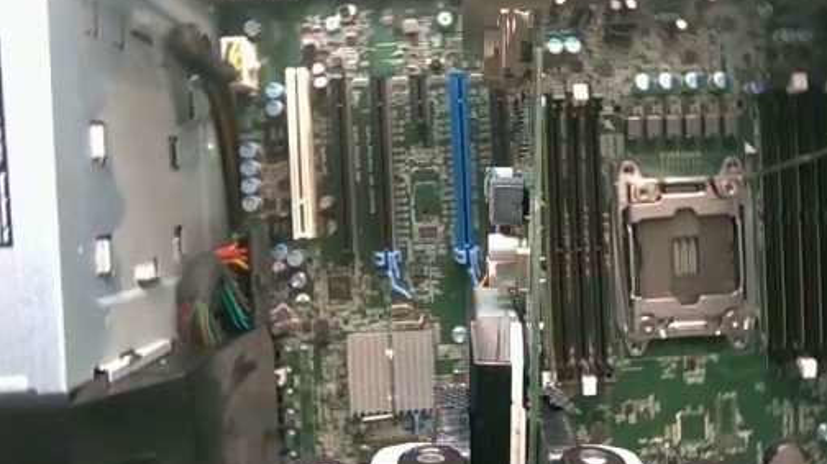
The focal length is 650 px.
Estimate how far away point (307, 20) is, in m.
0.336
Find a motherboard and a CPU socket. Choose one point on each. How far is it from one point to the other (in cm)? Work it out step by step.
Motherboard: at (673, 131), depth ≈ 33.6 cm
CPU socket: at (685, 271), depth ≈ 34.2 cm
Gap across the image ≈ 7.4 cm
Depth gap = 34.2 - 33.6 = 0.6 cm
Total distance = √(gap across the image² + depth gap²) = √(7.4² + 0.6²) = 7.4 cm
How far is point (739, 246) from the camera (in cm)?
33.9
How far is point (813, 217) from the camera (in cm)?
34.3
